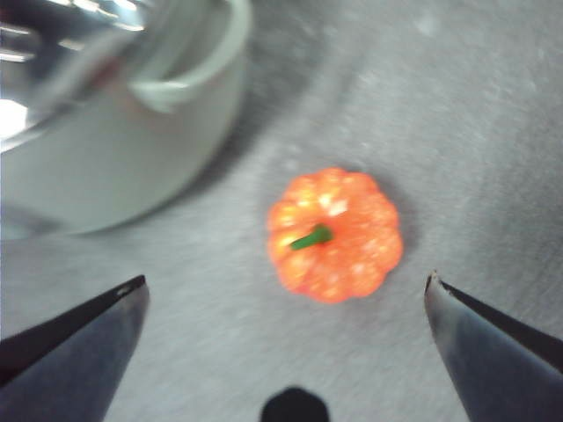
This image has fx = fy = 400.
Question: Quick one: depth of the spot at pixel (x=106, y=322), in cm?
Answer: In camera coordinates, the spot at pixel (x=106, y=322) has a depth of 10.1 cm.

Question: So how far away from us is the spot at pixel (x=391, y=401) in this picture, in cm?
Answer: The distance from the camera to the spot at pixel (x=391, y=401) is 24.1 cm.

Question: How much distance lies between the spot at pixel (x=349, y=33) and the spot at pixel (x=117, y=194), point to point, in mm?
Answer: The vector from the spot at pixel (x=349, y=33) to the spot at pixel (x=117, y=194) has a length of 217 mm.

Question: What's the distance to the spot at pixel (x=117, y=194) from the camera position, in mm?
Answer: In this image, the depth of the spot at pixel (x=117, y=194) is roughly 237 mm.

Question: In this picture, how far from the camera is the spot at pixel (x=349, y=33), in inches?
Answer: The camera sees the spot at pixel (x=349, y=33) at a depth of 12.6 in.

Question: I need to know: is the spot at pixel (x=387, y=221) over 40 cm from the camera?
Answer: nope

